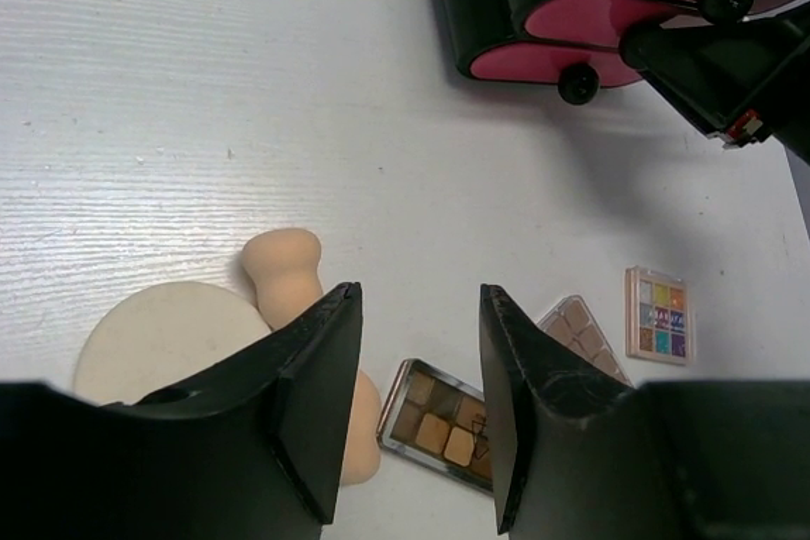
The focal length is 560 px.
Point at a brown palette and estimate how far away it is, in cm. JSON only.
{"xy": [431, 425], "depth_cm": 32.2}
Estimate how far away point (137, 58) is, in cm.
28.7
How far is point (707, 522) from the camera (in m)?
0.030
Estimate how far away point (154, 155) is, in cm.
28.1
